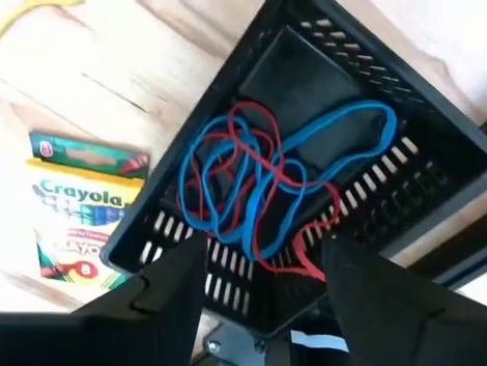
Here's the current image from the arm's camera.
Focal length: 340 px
Gripper-view vertical move to the black bin at 440,135 = up
fingers to the black bin at 440,135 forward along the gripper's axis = 58 millimeters
the black bin at 440,135 sideways distance from gripper = right: 85 millimeters
